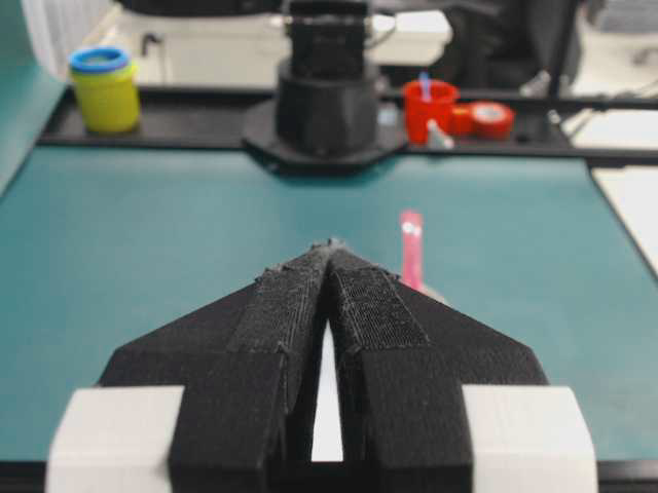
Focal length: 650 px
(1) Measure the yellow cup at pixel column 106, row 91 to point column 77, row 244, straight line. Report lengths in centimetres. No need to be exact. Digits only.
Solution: 23
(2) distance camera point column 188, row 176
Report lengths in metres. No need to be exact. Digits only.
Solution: 0.71
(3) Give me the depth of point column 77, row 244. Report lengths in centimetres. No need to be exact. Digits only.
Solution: 60
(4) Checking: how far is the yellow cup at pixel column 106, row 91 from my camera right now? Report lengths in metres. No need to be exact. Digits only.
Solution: 0.75
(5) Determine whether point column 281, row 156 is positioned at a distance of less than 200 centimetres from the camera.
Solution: Yes.
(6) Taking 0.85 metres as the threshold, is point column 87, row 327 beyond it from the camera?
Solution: No.
